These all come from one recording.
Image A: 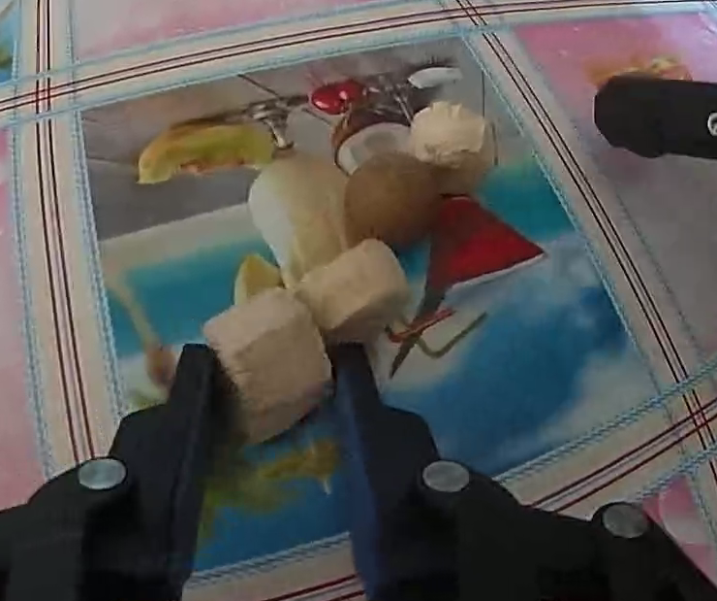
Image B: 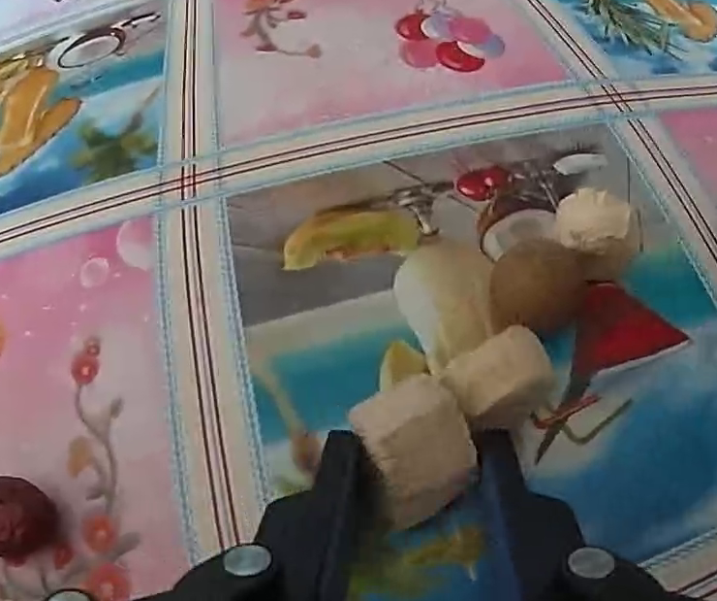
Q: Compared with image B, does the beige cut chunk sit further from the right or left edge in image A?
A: right
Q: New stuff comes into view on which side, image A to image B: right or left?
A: left
